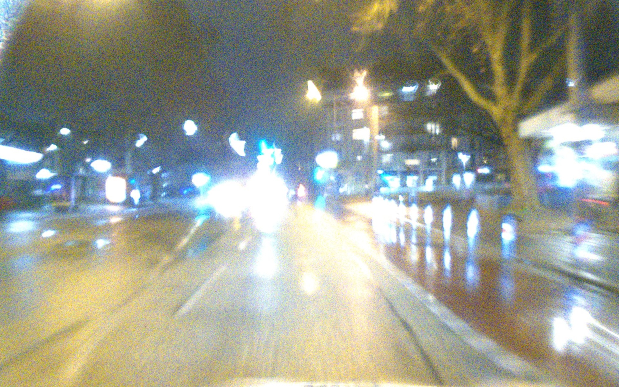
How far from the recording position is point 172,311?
238 inches

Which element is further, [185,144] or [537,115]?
[185,144]

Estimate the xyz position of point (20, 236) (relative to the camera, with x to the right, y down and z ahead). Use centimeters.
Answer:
(-839, 125, 1485)

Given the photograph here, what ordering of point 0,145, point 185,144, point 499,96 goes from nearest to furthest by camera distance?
point 499,96, point 0,145, point 185,144

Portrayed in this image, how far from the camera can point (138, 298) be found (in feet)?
21.5

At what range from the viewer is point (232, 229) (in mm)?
15727

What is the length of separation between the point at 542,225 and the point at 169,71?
31944 mm

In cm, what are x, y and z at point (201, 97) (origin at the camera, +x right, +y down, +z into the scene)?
(-1070, -836, 4915)

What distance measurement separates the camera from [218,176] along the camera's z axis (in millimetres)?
66385

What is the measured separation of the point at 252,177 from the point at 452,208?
36956mm

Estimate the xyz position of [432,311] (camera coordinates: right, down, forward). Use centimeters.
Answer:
(138, 136, 610)

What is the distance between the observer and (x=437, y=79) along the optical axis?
29685mm

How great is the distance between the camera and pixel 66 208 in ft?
109

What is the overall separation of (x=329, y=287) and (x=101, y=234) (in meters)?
10.1

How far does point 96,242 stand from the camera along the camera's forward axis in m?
12.8

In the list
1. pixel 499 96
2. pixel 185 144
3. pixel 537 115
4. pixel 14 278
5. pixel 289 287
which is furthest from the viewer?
pixel 185 144

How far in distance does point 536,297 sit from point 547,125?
12.5 m

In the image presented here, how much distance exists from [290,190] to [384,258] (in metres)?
34.6

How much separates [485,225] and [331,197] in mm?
45189

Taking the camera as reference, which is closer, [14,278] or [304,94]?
[14,278]

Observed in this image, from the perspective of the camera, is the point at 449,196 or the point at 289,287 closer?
the point at 289,287

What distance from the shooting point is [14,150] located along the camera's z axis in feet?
98.8

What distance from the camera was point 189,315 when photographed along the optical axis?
5901 millimetres
